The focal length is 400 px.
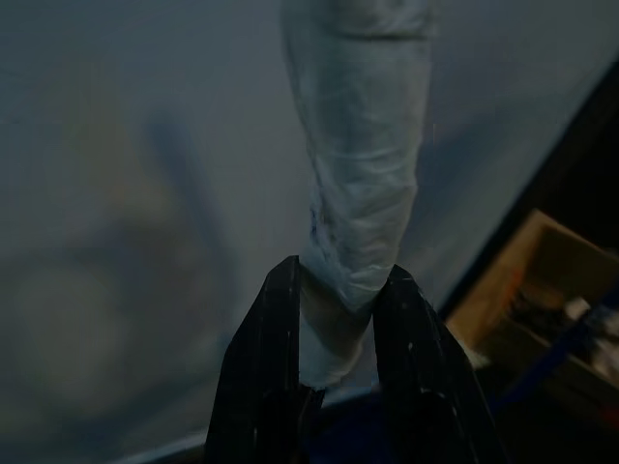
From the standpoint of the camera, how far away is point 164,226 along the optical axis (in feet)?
0.77

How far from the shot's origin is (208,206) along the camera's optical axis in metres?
0.23

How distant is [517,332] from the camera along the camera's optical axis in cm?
92.6

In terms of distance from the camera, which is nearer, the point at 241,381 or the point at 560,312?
the point at 241,381

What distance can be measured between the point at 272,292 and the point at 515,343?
97.8cm

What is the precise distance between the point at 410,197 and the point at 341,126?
2.0 cm

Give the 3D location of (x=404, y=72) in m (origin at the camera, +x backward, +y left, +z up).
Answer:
(-0.062, -0.014, 0.025)

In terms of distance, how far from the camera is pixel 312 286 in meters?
0.09

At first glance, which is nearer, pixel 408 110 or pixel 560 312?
pixel 408 110

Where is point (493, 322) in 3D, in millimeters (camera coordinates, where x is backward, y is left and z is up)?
(-955, -433, -221)

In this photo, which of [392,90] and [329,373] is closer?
[392,90]

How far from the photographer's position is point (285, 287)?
0.09 meters

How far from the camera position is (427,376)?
69mm

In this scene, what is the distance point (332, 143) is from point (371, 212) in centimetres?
1.5

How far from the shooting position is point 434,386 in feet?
0.22

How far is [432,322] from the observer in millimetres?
77
